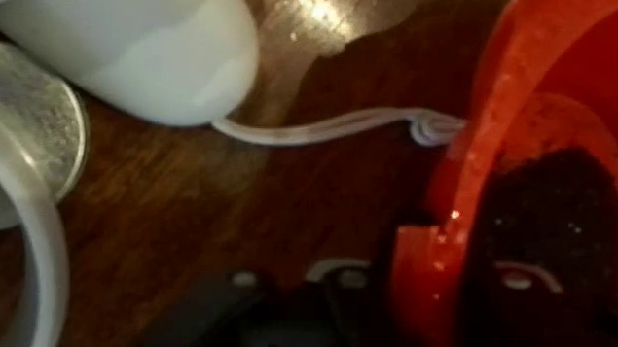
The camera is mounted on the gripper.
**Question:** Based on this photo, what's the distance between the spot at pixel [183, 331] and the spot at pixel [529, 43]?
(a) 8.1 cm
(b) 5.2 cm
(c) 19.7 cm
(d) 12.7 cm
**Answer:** a

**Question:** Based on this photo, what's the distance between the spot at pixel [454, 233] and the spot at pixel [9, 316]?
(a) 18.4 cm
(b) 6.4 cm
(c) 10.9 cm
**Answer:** c

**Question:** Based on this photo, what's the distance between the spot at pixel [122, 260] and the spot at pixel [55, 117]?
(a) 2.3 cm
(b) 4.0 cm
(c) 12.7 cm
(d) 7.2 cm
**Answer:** b

